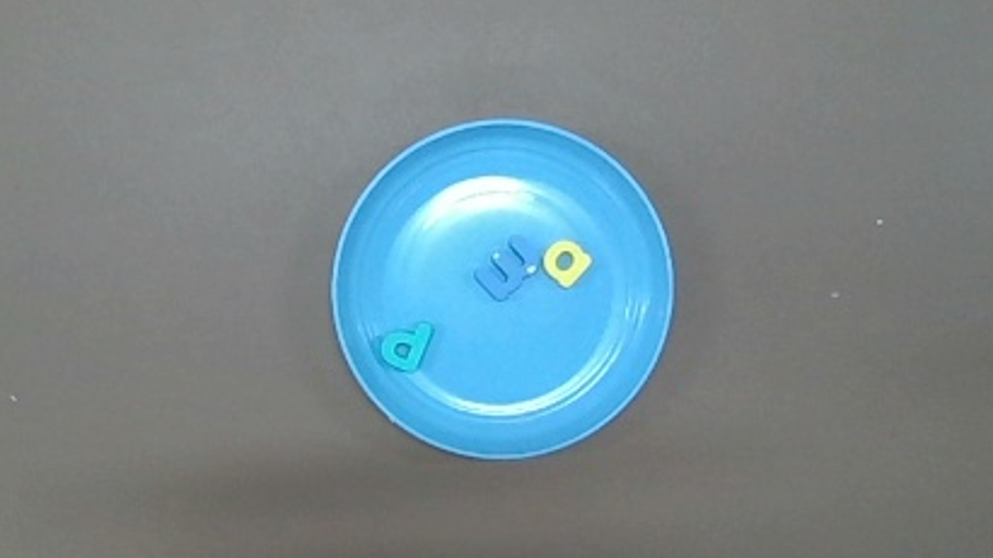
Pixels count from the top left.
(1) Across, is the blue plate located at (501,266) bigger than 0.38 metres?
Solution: nope
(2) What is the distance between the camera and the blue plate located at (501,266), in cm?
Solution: About 56 centimetres from the camera.
